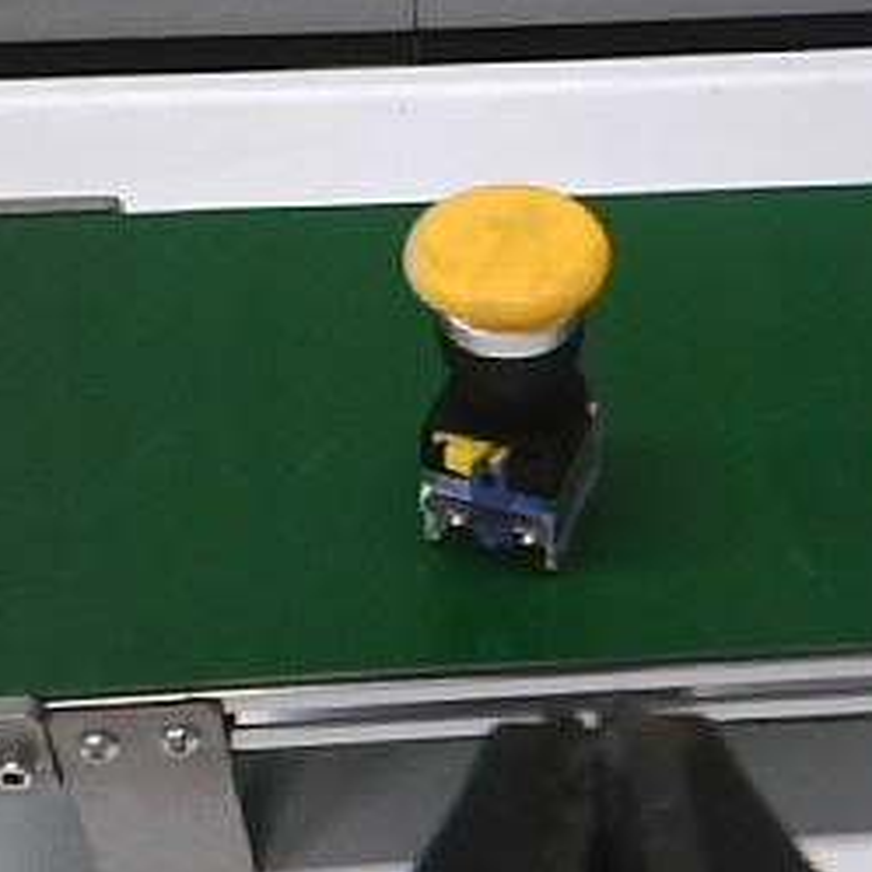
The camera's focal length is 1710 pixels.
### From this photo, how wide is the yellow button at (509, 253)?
Looks like 3.8 cm.

